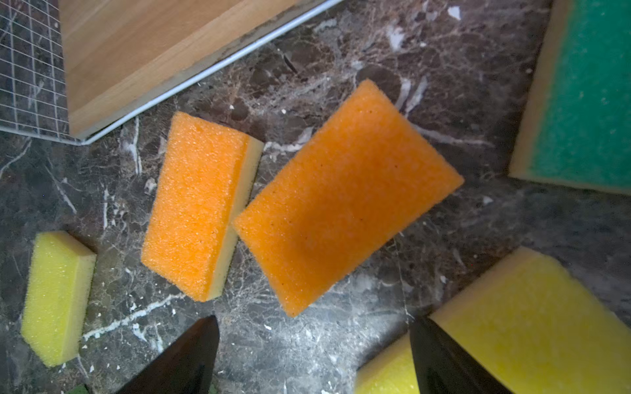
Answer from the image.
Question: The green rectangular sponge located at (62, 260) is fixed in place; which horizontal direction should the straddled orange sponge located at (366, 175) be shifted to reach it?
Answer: Left.

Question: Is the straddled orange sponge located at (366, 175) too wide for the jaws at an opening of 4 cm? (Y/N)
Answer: Y.

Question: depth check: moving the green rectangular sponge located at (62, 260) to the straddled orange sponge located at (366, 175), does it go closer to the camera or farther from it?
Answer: Closer.

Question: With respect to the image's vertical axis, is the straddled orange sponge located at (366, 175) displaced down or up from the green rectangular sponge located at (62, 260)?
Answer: Up.

